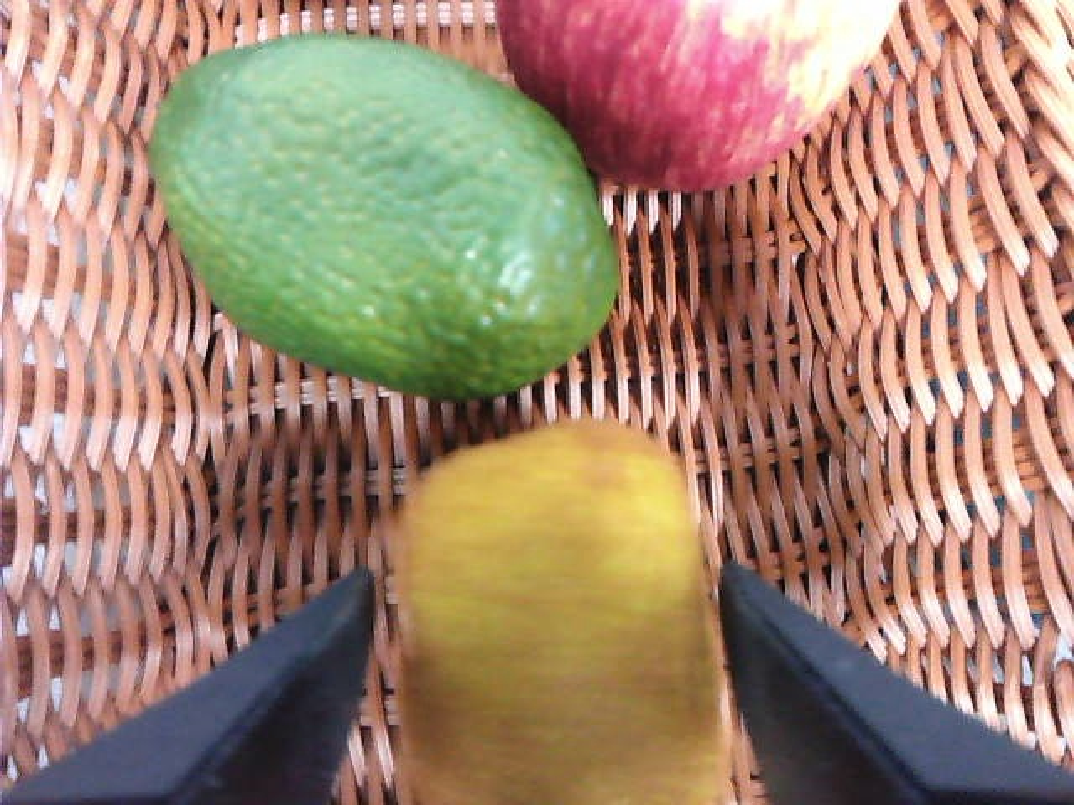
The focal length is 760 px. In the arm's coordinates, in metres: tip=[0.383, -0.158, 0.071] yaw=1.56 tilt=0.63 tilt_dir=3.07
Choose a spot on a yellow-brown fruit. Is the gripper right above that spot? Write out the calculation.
Yellow-brown fruit: pixel (554, 612)
Going straight down, the gripper lands at: (555, 586)
Gap right in the picture ~ -0.001 m
Gap up in the picture ~ -0.004 m
Picture right, in the arm's axes = (cos(yaw), sin(yaw)) = (cos(1.56), sin(1.56)) = (0.011, 1.000)
Picture up, in the arm's axes = (-sin(yaw), cos(yaw)) = (-1.000, 0.011)
Move = gap right * picture right + gap up * picture up = -0.001 * (0.011, 1.000) + (-0.004) * (-1.000, 0.011) = (0.004, -0.001) m
Target = tip + move = (0.383, -0.158) + (0.004, -0.001) = (0.387, -0.159) m
Distance to move = sqrt(0.004**2 + (-0.001)**2) = 0.004 m
Lined up (within 0.02 m)? 0.004 < 0.02, so yes
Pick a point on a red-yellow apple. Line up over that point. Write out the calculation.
Red-yellow apple: pixel (688, 76)
Going straight down, the gripper lands at: (555, 586)
Gap right in the picture ~ 0.020 m
Gap up in the picture ~ 0.077 m
Picture right, in the arm's axes = (cos(yaw), sin(yaw)) = (cos(1.56), sin(1.56)) = (0.011, 1.000)
Picture up, in the arm's axes = (-sin(yaw), cos(yaw)) = (-1.000, 0.011)
Move = gap right * picture right + gap up * picture up = 0.020 * (0.011, 1.000) + 0.077 * (-1.000, 0.011) = (-0.077, 0.021) m
Target = tip + move = (0.383, -0.158) + (-0.077, 0.021) = (0.306, -0.137) m
Distance to move = sqrt((-0.077)**2 + 0.021**2) = 0.080 m
Lined up before the move (within 0.02 m)? 0.080 >= 0.02, so no
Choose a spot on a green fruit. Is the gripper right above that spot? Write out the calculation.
Green fruit: pixel (378, 208)
Going straight down, the gripper lands at: (555, 586)
Gap right in the picture ~ -0.028 m
Gap up in the picture ~ 0.056 m
Picture right, in the arm's axes = (cos(yaw), sin(yaw)) = (cos(1.56), sin(1.56)) = (0.011, 1.000)
Picture up, in the arm's axes = (-sin(yaw), cos(yaw)) = (-1.000, 0.011)
Move = gap right * picture right + gap up * picture up = -0.028 * (0.011, 1.000) + 0.056 * (-1.000, 0.011) = (-0.056, -0.027) m
Target = tip + move = (0.383, -0.158) + (-0.056, -0.027) = (0.327, -0.185) m
Distance to move = sqrt((-0.056)**2 + (-0.027)**2) = 0.062 m
Lined up (within 0.02 m)? 0.062 >= 0.02, so no
